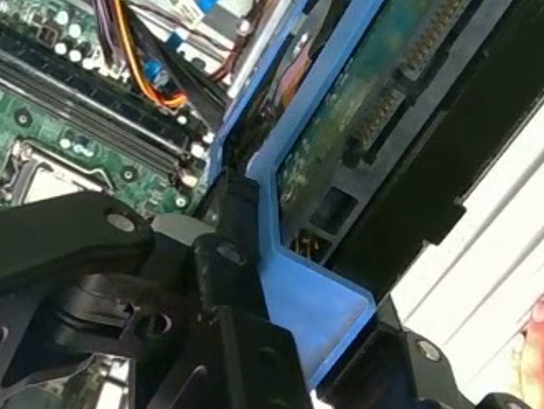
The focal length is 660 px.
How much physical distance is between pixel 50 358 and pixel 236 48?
10.64 inches

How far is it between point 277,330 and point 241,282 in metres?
0.017

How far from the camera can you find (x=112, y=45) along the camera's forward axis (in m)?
0.363

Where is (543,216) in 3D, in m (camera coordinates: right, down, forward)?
(0.192, 0.009, 0.470)

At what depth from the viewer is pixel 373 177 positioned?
0.125m

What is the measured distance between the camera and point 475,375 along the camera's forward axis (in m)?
0.527

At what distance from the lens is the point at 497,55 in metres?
0.115

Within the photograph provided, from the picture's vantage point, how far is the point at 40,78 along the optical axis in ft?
1.340

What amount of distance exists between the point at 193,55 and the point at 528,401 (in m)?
0.362

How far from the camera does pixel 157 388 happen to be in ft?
0.352

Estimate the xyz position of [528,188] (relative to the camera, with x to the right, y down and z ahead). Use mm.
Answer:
(178, -10, 461)

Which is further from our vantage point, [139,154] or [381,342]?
[139,154]

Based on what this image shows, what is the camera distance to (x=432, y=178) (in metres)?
0.123

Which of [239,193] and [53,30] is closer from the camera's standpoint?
[239,193]

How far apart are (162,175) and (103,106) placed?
0.058 meters

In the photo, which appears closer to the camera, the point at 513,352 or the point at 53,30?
the point at 53,30

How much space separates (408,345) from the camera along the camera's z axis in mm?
126

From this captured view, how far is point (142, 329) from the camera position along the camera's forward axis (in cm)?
11.1

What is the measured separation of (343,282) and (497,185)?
36.2 cm

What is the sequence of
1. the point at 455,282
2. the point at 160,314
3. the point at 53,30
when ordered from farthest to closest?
the point at 455,282
the point at 53,30
the point at 160,314

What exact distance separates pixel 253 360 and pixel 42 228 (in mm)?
39

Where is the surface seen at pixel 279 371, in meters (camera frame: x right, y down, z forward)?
(0.001, 0.023, 0.087)

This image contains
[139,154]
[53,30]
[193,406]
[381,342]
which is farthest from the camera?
[139,154]
